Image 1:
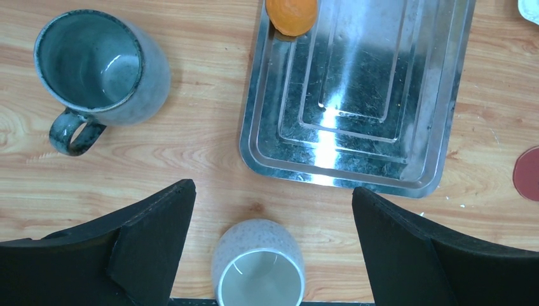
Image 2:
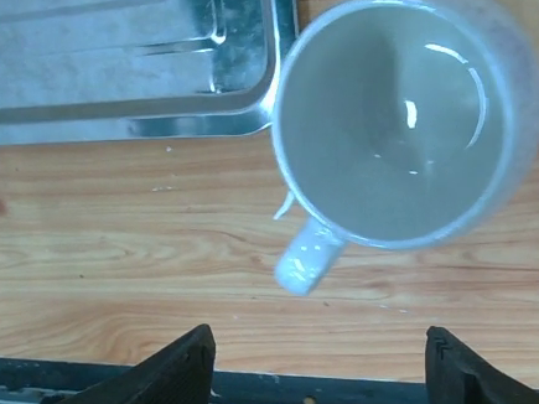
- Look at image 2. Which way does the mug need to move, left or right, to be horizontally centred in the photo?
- left
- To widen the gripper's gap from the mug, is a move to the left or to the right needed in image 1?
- right
